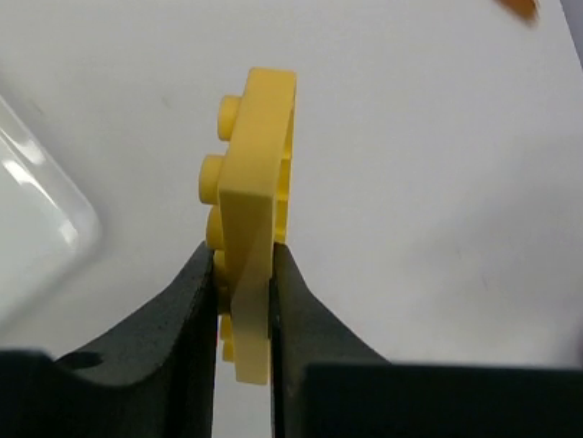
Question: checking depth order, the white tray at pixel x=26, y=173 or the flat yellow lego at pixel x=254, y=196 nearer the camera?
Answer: The flat yellow lego.

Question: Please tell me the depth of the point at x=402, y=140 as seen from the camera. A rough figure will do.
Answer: 47 cm.

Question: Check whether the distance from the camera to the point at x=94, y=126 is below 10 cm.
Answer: No.

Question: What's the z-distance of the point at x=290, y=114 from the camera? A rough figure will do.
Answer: 11 cm.

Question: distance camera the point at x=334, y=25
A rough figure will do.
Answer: 45 cm.

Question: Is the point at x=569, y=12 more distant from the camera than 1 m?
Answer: No.

